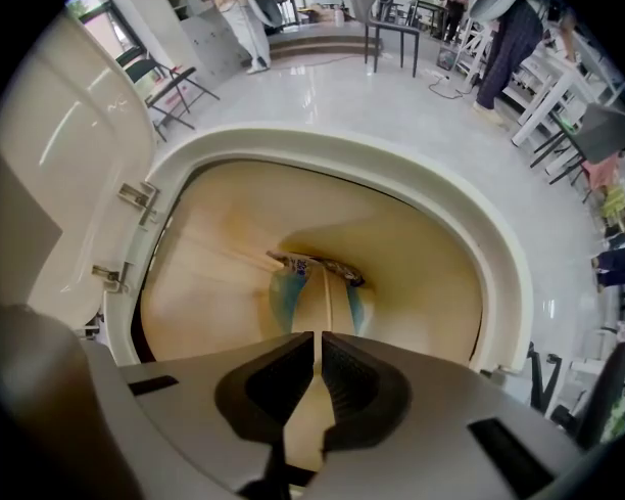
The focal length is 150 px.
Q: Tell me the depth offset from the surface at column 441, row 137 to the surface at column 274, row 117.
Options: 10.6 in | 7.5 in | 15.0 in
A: 7.5 in
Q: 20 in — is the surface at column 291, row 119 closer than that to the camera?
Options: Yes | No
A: No
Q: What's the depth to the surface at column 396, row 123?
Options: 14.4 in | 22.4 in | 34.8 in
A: 22.4 in
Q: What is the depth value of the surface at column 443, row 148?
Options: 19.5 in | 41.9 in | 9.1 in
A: 19.5 in
